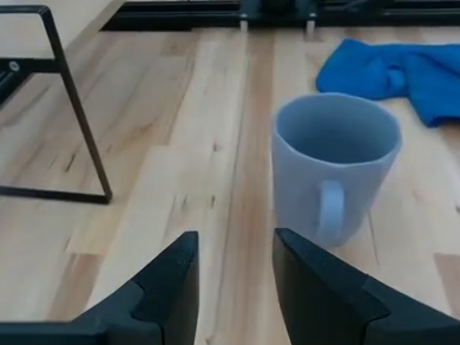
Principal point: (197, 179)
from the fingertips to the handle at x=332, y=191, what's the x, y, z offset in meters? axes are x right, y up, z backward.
(0.075, 0.012, -0.133)

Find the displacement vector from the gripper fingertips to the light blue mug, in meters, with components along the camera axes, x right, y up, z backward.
(0.104, 0.057, -0.202)

